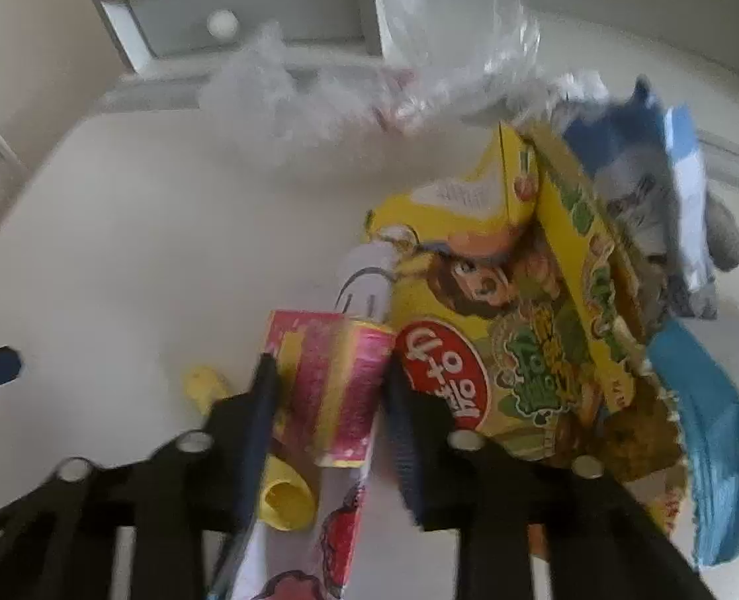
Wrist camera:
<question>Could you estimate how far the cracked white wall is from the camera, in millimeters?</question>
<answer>No cracked white wall in view, so I can't say.</answer>
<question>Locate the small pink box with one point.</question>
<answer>[335, 389]</answer>
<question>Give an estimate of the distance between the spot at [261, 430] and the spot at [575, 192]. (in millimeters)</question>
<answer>99 millimetres</answer>
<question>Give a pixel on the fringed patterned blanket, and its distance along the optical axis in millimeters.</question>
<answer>I don't see any fringed patterned blanket in this image.</answer>
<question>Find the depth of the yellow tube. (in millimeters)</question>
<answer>121 millimetres</answer>
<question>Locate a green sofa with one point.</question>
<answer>No green sofa in view, so I can't say.</answer>
